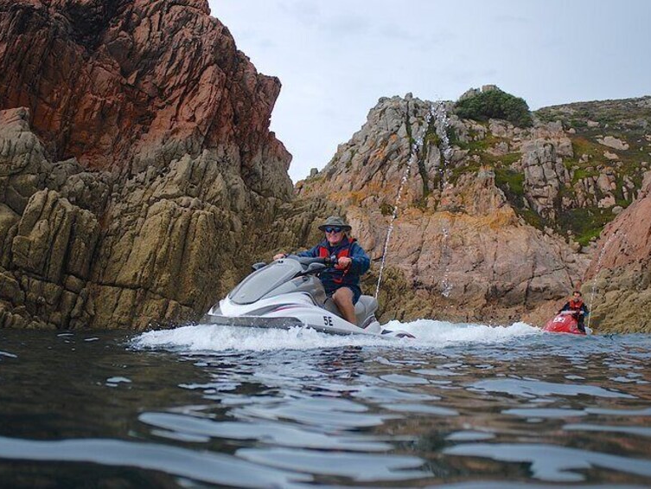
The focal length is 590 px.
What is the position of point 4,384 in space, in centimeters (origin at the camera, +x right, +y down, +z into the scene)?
(-227, 99, 416)

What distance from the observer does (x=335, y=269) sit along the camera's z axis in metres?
10.7

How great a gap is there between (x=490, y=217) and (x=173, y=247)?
30421 mm

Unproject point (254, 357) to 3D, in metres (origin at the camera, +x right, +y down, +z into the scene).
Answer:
(-0.83, 1.33, 6.90)

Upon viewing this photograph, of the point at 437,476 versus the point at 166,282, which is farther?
the point at 166,282

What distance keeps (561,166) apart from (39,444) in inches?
2189

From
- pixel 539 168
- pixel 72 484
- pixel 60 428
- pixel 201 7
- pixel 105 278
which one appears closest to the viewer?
pixel 72 484

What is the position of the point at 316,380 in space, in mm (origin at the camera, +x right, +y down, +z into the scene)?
(-76, 1192, 5142)

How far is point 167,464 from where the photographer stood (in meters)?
2.40

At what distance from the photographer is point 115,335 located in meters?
13.4

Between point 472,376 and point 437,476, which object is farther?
point 472,376

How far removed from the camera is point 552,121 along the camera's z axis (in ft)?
227

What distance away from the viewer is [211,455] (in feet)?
8.38

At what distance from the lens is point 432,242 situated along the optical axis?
43955 mm

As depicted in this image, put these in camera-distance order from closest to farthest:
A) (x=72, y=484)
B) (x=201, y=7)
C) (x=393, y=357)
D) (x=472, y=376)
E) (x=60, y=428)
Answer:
(x=72, y=484)
(x=60, y=428)
(x=472, y=376)
(x=393, y=357)
(x=201, y=7)

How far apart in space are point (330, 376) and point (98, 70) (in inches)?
888

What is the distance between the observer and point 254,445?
9.15ft

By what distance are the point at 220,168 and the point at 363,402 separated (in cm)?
2159

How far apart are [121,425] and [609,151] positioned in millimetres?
62823

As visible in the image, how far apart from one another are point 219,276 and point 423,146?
32.8 metres

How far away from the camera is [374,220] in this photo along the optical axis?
45.5 metres

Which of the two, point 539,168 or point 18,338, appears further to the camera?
point 539,168

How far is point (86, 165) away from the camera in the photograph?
909 inches
